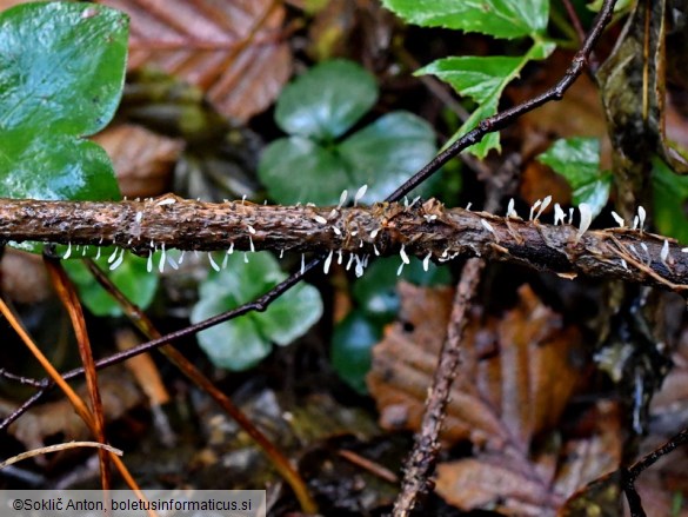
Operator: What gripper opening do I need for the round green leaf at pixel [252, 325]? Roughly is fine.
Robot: The estimated width of the round green leaf at pixel [252, 325] is 33mm.
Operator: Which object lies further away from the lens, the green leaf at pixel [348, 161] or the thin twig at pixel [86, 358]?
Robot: Comparing the green leaf at pixel [348, 161] with the thin twig at pixel [86, 358], the object at greater depth is the green leaf.
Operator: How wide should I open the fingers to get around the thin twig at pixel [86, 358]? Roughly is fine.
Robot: The real-world width of the thin twig at pixel [86, 358] is close to 2mm.
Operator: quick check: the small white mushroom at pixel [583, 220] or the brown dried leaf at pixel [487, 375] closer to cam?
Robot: Of the small white mushroom at pixel [583, 220] and the brown dried leaf at pixel [487, 375], the camera is closer to the small white mushroom.
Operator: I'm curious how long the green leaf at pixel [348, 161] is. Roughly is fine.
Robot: The object referred to as the green leaf at pixel [348, 161] is roughly 49mm long.
